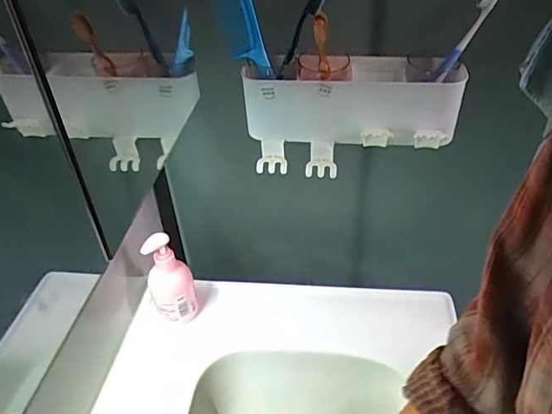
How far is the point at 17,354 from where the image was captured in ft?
2.306

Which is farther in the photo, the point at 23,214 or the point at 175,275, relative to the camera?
the point at 23,214

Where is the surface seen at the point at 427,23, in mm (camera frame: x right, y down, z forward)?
(226, -274, 695)

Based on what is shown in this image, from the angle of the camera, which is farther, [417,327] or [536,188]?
[417,327]

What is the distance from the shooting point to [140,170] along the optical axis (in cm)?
63.0

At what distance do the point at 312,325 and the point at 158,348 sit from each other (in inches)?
9.42

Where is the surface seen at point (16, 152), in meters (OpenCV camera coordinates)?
(-0.425, -0.090, 0.795)

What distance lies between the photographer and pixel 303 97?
1.826 ft

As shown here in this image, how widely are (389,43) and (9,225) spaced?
77.6cm

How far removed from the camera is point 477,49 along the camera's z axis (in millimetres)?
537

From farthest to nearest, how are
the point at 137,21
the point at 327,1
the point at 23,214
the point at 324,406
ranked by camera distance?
1. the point at 23,214
2. the point at 324,406
3. the point at 137,21
4. the point at 327,1

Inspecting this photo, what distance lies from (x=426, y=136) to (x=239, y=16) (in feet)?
0.995

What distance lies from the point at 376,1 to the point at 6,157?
634 mm

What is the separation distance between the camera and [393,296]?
28.89 inches

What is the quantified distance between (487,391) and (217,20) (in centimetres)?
52.3

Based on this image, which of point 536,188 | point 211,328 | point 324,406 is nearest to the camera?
point 536,188

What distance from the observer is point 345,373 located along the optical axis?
668mm

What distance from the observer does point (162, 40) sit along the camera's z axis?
694 millimetres

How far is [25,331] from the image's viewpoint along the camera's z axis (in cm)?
71.7

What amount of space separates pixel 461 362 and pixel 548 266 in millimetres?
121

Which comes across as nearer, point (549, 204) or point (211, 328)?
point (549, 204)

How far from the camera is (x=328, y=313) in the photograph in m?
0.749

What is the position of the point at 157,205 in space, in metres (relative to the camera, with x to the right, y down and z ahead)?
(-0.176, -0.002, 0.712)
